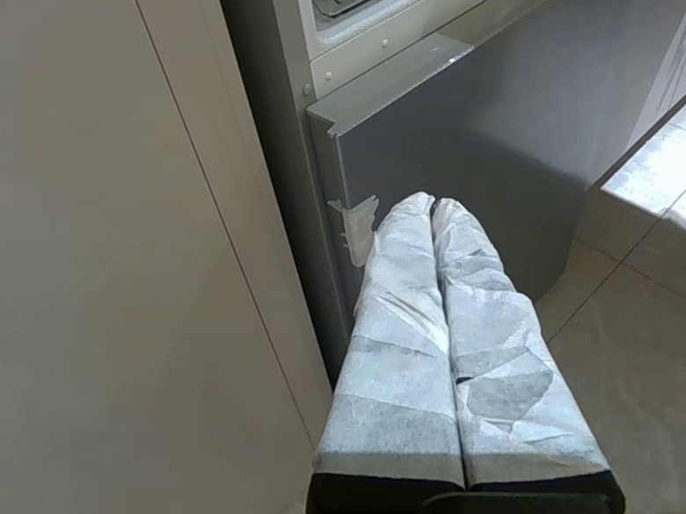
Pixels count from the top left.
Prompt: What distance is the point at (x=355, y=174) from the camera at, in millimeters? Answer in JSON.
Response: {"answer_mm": 617}

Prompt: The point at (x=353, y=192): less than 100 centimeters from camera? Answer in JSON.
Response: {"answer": true}

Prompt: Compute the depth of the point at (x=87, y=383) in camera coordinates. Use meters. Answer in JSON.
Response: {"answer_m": 0.638}

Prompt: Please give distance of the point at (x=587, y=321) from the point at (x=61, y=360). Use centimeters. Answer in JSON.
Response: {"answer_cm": 103.7}

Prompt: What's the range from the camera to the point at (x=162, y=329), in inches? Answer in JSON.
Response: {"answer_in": 26.3}

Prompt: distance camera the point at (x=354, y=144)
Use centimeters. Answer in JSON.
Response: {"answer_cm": 59.0}

